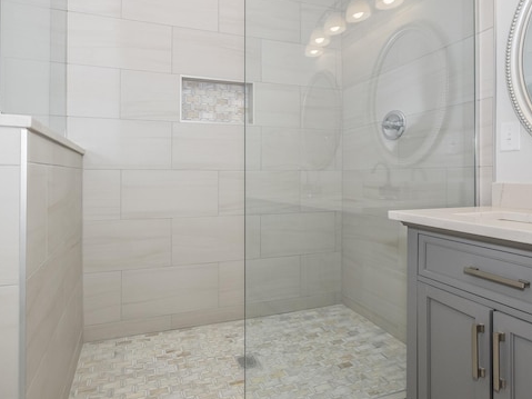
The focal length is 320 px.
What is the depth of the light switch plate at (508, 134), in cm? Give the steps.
Endpoints: (510, 121), (510, 151)
Real size ~ 13.8 cm
Size in pixels = 151 - 121 = 30 px
Depth = focal length * real size / size in pixels = 320 * 13.8 / 30 = 147.2 cm
